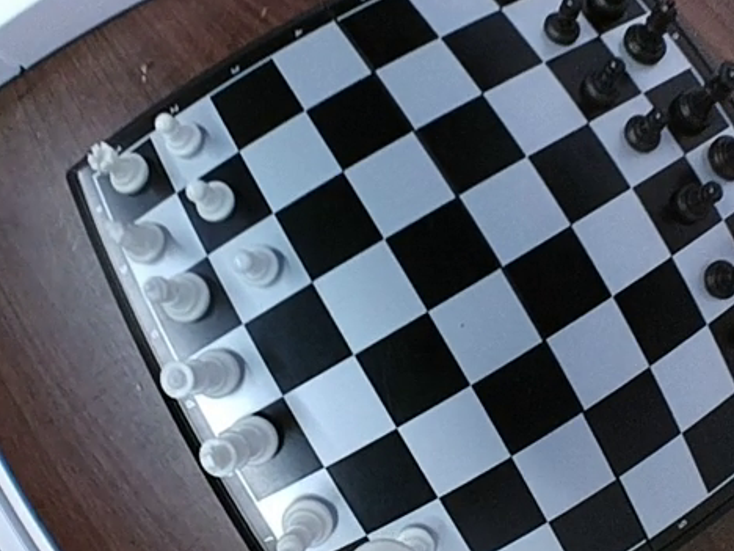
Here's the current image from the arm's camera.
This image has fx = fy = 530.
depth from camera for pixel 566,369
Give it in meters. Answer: It's roughly 0.19 m from the lens.
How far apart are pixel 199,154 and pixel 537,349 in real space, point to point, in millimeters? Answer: The distance is about 156 mm.
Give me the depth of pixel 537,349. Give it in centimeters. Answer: About 19 cm from the camera.
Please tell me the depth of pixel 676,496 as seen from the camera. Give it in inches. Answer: Close to 7 in.
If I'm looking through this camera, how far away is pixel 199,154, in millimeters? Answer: Roughly 212 mm.
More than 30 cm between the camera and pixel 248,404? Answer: No
